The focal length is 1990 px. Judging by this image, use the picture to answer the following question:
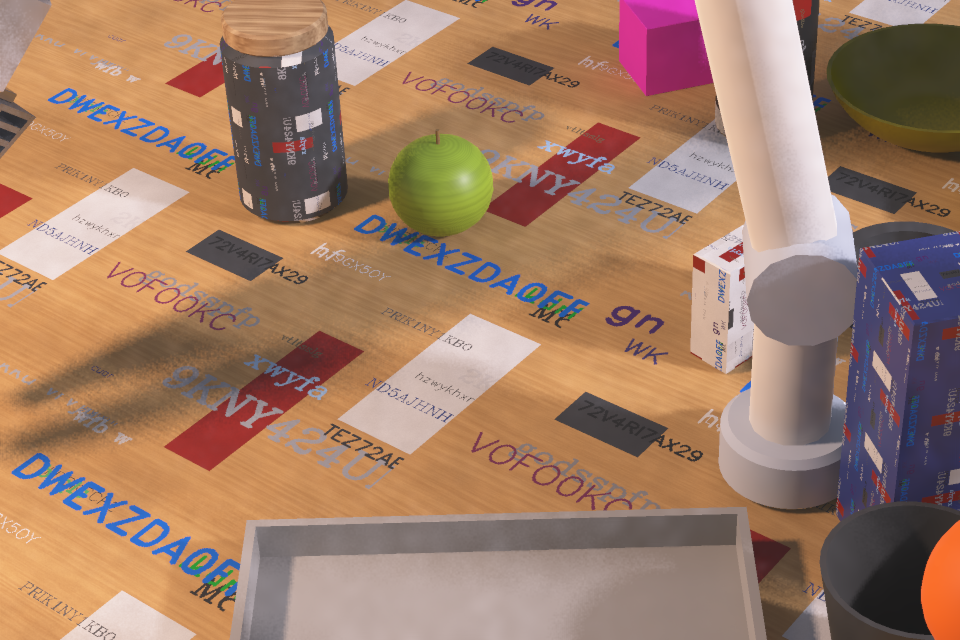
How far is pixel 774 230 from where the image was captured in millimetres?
980

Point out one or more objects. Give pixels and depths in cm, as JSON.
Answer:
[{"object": "jar", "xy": [284, 108], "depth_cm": 125.3}]

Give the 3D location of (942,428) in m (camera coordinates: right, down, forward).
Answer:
(0.221, 0.052, 0.955)

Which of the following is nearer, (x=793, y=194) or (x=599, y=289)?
(x=793, y=194)

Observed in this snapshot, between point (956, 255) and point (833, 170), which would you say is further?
point (833, 170)

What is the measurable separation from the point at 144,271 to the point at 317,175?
4.99 inches

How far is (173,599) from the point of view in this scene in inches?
40.73

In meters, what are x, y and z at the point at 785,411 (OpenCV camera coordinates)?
(0.160, 0.048, 1.046)

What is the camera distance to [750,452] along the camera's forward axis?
1058 millimetres

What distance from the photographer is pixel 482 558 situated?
3.431 feet

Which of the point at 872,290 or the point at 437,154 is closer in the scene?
the point at 872,290

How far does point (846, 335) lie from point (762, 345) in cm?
17.4

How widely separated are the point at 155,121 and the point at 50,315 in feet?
0.76

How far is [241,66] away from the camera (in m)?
1.24

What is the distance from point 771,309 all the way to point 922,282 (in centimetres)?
8.6

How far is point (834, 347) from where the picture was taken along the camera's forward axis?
40.67 inches

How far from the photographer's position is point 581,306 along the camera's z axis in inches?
48.24

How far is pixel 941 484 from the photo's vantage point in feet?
3.21
